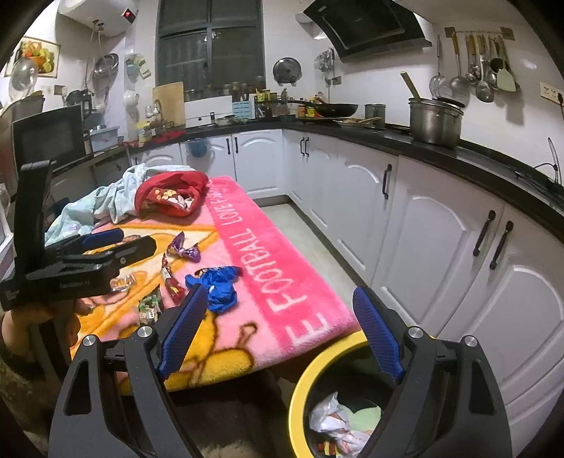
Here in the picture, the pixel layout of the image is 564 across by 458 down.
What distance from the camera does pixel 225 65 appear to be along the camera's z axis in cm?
169.5

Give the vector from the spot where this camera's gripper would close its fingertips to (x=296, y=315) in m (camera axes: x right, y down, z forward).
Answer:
(0.020, 0.076, 0.145)

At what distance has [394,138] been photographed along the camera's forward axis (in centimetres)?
59.2

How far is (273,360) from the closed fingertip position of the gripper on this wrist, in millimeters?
157

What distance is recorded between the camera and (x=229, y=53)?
5.379 feet

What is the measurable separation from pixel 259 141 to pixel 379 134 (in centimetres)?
112.0

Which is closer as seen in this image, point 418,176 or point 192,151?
point 418,176

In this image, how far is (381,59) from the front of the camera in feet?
3.256

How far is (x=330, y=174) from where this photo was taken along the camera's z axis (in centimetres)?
108.0

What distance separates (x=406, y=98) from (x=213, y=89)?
1777 millimetres

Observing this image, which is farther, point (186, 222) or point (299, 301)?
point (186, 222)

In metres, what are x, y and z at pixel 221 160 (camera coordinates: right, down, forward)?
(-0.461, -0.556, 1.582)

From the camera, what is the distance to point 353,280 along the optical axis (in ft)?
3.537

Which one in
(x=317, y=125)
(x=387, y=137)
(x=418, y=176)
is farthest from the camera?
(x=317, y=125)

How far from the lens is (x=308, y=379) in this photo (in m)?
0.232

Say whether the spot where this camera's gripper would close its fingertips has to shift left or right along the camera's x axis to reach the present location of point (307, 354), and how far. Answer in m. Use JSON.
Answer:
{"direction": "right", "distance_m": 0.037}

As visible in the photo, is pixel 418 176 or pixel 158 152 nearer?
pixel 418 176

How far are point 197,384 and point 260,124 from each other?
169.6 centimetres

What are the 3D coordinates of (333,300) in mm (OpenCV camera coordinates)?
(78, 100, 296)

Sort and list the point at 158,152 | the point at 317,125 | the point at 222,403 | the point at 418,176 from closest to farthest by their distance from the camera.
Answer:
the point at 222,403 < the point at 418,176 < the point at 317,125 < the point at 158,152

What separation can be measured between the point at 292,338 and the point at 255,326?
0.050 metres

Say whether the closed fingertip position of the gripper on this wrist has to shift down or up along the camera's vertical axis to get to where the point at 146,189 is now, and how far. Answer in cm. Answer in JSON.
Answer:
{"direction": "up", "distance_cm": 15.3}

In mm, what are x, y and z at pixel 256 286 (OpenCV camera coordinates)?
(-37, 84, 325)

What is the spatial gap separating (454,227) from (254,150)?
4.924 feet

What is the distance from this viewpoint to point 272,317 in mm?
273

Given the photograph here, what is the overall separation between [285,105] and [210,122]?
0.771m

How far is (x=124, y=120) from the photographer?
4.401 ft
